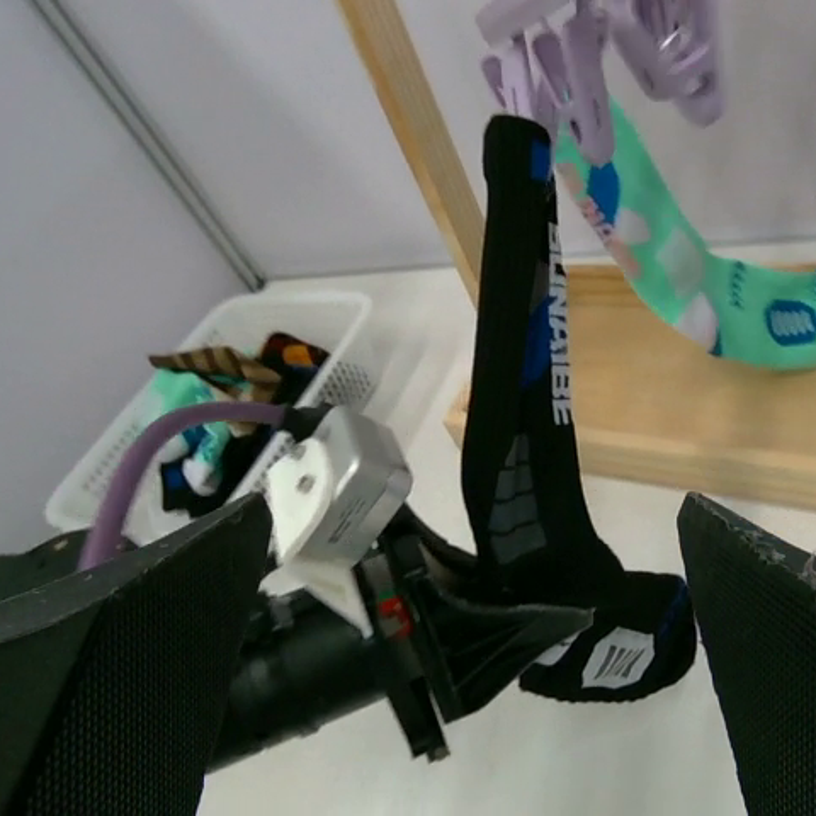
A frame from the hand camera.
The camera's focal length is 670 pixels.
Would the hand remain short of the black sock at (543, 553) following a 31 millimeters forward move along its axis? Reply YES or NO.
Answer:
YES.
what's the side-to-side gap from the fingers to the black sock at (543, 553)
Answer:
Right 0.029 meters.
